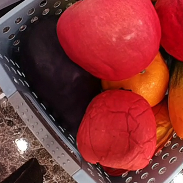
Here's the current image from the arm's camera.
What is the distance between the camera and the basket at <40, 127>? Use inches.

5 inches

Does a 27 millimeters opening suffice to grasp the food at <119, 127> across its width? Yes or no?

no

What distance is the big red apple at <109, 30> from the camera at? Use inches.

4 inches

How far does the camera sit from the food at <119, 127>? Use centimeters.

12 centimeters

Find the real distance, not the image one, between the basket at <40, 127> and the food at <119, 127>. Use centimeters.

6 centimeters

